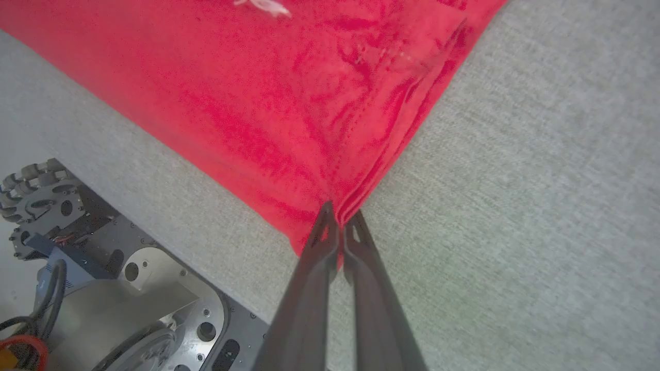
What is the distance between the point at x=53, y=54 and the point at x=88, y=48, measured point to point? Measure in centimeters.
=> about 2.9cm
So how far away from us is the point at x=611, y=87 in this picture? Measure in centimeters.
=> about 9.7cm
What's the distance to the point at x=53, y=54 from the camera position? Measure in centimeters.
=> about 13.1cm
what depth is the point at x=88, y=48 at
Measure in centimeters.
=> about 12.5cm
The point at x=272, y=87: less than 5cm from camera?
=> no
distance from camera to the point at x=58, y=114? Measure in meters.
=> about 0.151m
